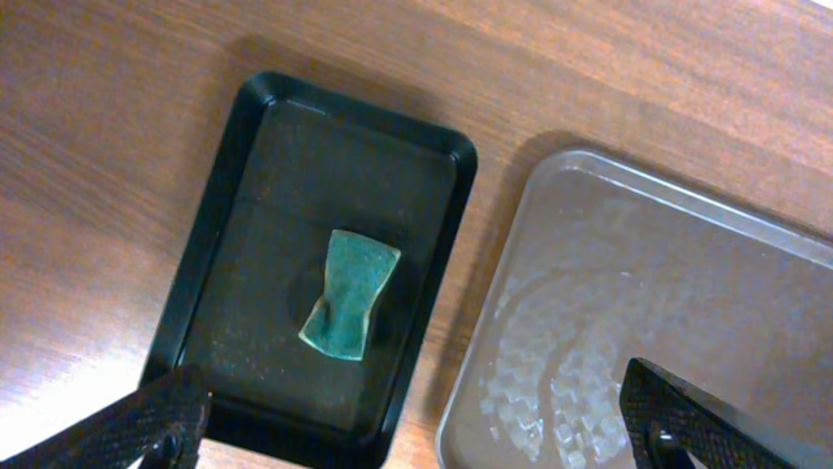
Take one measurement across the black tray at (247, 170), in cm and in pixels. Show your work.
Real size ≈ 19.6 cm
Edges: (189, 238), (429, 316)
Size in the image = √((429 - 189)² + (316 - 238)²) = 252 px
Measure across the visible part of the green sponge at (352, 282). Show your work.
Real size ≈ 9.4 cm
Edges: (328, 356), (368, 238)
Size in the image = √((368 - 328)² + (356 - 238)²) = 125 px
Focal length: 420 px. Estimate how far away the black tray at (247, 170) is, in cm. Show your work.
Distance from the camera = focal length · real size / size in the image = 420 · 19.6 / 252 = 32.7 cm
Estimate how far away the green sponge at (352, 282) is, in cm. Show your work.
Distance from the camera = focal length · real size / size in the image = 420 · 9.4 / 125 = 31.6 cm
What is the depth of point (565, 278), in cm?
36.3
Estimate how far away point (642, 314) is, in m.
0.366
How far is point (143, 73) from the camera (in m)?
0.348
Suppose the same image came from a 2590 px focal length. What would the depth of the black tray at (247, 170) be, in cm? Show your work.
Distance from the camera = focal length · real size / size in the image = 2590 · 19.6 / 252 = 201.4 cm
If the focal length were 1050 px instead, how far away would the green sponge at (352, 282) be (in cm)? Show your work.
Distance from the camera = focal length · real size / size in the image = 1050 · 9.4 / 125 = 79.0 cm
